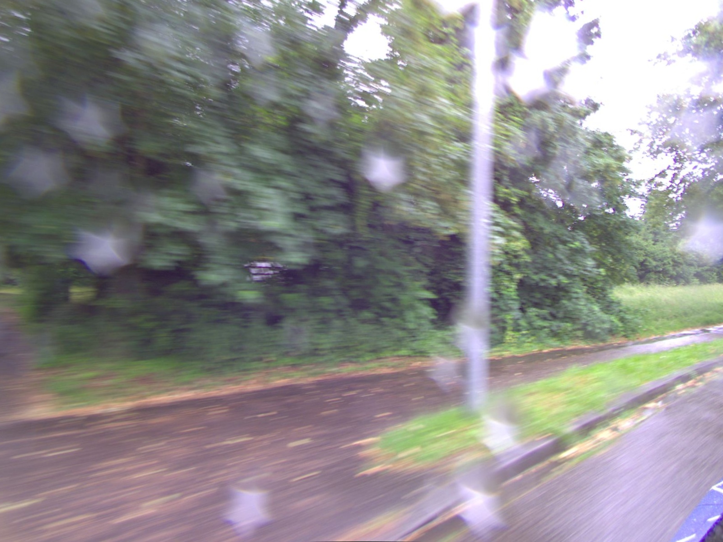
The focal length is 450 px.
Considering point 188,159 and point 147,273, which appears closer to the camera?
point 188,159

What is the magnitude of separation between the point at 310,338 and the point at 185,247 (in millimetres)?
3518

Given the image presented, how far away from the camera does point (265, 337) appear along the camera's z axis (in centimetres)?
829

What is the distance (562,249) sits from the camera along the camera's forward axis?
15008mm

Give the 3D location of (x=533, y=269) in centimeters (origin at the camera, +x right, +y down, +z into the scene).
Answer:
(542, -5, 1403)

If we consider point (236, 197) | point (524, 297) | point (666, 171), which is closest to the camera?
point (236, 197)

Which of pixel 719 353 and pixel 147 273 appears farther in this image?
pixel 147 273

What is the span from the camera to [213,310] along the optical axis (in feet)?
27.5

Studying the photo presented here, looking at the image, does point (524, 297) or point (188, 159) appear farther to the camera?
point (524, 297)

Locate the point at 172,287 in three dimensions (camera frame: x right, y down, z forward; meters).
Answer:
(-3.67, 0.32, 8.76)

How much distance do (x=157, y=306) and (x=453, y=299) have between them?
27.4ft

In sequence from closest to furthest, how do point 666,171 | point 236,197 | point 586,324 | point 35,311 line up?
point 236,197
point 35,311
point 586,324
point 666,171

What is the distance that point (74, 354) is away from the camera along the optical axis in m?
7.91

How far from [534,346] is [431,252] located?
13.3 feet

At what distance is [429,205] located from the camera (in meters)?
7.17

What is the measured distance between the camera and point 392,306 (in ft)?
34.4

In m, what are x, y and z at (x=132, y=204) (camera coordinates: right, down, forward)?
(-3.57, -1.01, 7.04)

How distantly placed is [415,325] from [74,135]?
276 inches

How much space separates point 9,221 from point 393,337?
6.97m

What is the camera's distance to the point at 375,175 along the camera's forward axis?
8.86 m

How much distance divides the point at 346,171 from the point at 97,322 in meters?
5.33

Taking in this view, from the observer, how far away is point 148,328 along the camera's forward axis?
868cm

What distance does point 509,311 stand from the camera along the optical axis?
1308 cm
